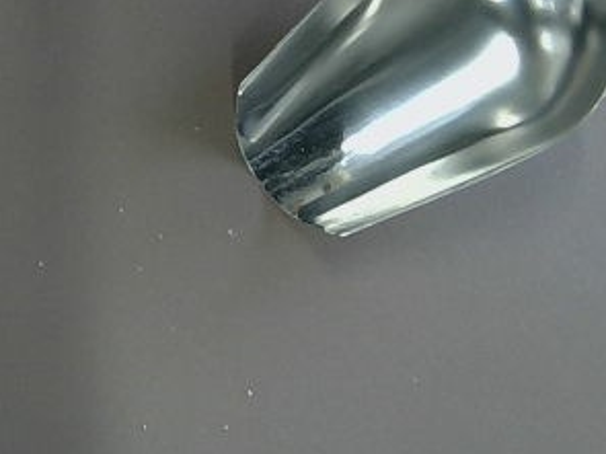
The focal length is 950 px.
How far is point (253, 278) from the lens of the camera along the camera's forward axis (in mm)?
377

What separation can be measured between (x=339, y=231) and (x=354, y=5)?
0.087 m

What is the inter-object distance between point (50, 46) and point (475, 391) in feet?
0.707

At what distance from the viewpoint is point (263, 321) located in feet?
1.241

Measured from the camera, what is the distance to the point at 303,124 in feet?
1.188

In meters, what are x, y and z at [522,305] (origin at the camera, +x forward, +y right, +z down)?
(0.389, 0.086, 0.030)

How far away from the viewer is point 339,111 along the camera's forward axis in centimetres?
36.0

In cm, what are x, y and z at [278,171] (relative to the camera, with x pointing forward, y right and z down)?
(36.8, -1.0, -2.2)

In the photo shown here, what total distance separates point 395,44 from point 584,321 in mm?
135

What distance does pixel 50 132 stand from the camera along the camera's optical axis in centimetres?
36.5

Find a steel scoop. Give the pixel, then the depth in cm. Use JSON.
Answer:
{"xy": [434, 58], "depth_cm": 35.7}

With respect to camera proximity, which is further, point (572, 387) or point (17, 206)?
point (572, 387)

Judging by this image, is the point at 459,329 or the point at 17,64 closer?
the point at 17,64

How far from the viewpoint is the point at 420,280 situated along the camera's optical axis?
1.259 ft

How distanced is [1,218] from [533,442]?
0.742ft

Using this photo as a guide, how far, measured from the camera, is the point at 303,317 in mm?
380

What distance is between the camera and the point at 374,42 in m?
0.355
